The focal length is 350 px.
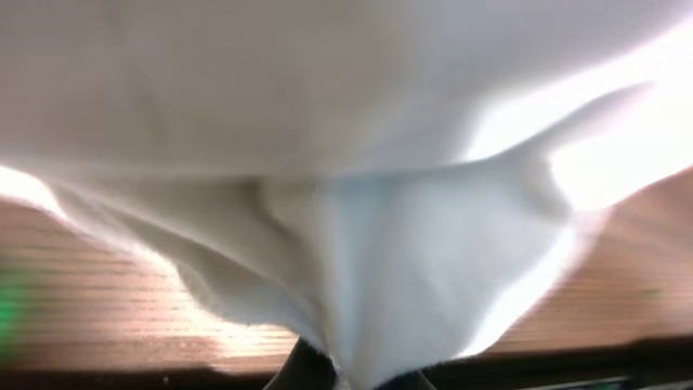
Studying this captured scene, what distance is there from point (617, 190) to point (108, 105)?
0.176 meters

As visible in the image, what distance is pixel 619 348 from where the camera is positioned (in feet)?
0.909

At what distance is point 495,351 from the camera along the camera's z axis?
0.723 ft

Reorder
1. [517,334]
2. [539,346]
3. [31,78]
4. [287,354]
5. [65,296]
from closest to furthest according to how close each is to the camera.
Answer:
[31,78] → [65,296] → [287,354] → [517,334] → [539,346]

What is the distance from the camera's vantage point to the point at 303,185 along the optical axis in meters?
0.103

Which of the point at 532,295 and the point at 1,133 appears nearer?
the point at 1,133

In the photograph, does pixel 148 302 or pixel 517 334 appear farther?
pixel 517 334

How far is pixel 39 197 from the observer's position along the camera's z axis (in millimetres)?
85

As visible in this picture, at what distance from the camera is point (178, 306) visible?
0.123 m

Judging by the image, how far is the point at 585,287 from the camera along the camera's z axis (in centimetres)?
19.0

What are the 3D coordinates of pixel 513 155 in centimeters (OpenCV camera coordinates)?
(5.7, -1.4, 12.1)

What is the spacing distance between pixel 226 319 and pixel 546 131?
13.2cm

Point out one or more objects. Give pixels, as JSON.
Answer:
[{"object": "white cloth", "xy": [357, 238]}]

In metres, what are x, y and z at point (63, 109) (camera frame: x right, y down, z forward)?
(-0.064, -0.019, 0.078)

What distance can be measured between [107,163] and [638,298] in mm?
284

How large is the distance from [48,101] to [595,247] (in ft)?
0.677

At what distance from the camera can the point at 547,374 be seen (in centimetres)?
24.1

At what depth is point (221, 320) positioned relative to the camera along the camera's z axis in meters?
0.134
